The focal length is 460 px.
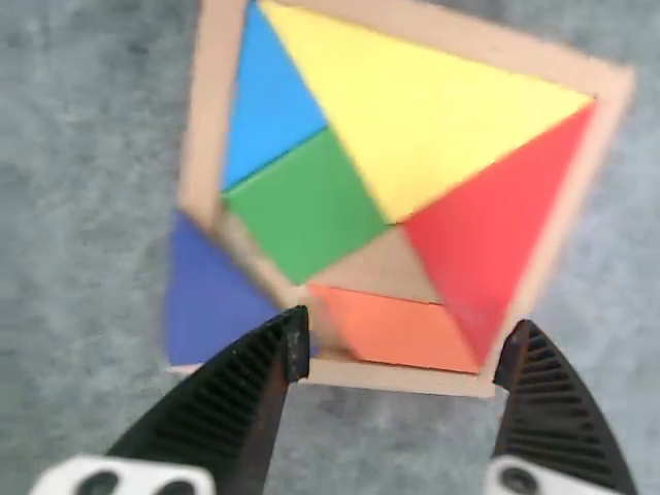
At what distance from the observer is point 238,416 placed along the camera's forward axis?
9.1 cm

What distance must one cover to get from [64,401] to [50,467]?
0.099 feet

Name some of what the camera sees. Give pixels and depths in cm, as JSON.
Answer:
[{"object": "dark blue triangle", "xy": [207, 299], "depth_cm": 14.1}, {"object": "light blue triangle", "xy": [270, 98], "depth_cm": 12.0}, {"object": "red triangle", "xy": [495, 228], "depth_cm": 15.0}, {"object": "square wooden tray", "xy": [608, 87], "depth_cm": 13.9}, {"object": "green square", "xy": [307, 204], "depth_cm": 13.2}, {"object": "yellow triangle", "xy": [423, 124], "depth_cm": 13.2}]

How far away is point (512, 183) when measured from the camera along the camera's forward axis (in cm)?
14.5

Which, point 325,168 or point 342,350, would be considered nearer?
point 325,168

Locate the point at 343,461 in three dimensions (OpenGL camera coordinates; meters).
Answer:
(0.001, -0.088, -0.192)

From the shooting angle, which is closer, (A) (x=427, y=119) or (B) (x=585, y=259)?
(A) (x=427, y=119)

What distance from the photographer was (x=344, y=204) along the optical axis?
0.135 m

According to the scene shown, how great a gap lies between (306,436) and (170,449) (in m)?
0.111

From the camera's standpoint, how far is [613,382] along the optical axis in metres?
0.205

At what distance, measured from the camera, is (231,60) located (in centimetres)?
11.5

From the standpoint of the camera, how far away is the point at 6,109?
0.383ft

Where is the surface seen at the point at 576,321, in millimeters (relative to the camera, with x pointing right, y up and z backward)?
(94, -29, -185)

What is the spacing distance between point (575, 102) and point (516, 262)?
5.3cm

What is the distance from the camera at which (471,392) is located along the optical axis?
0.179 metres

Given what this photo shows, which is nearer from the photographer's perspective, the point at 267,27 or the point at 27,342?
the point at 267,27

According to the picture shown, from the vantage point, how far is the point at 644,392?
212mm

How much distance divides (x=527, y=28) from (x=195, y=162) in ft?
0.333
